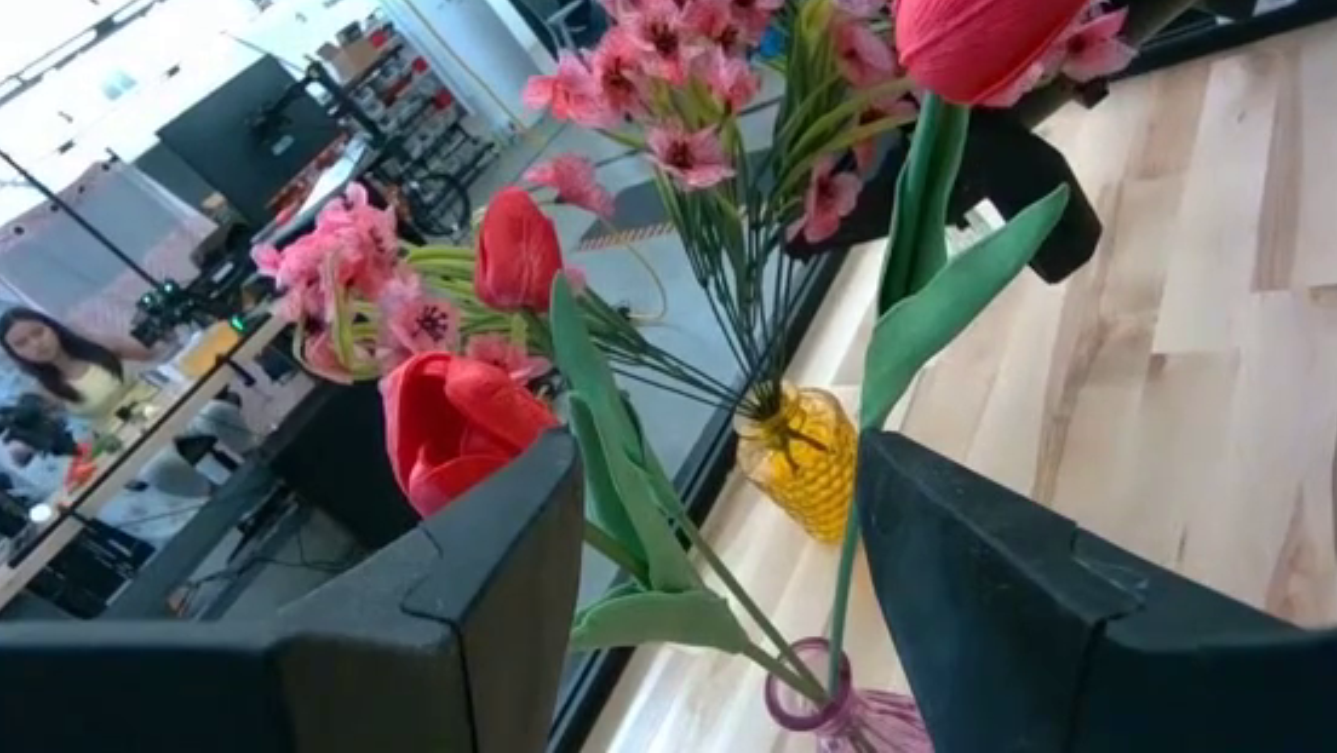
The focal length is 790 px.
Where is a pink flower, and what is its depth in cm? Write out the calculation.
Pixel: (689, 156)
Edge pixels: (677, 130), (707, 188)
Size in the image = sqrt((707 - 677)**2 + (188 - 130)**2) = 65 px
Real size ~ 2.3 cm
Distance = focal length * real size / size in the image = 790 * 2.3 / 65 = 28.0 cm
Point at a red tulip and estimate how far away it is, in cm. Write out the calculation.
Pixel: (468, 417)
Edge pixels: (391, 456), (510, 377)
Size in the image = sqrt((510 - 391)**2 + (456 - 377)**2) = 143 px
Real size ~ 2.4 cm
Distance = focal length * real size / size in the image = 790 * 2.4 / 143 = 13.3 cm
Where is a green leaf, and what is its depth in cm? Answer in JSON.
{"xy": [931, 315], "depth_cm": 18.5}
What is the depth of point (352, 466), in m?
2.484
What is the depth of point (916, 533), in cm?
8.6
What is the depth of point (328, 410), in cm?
244.9
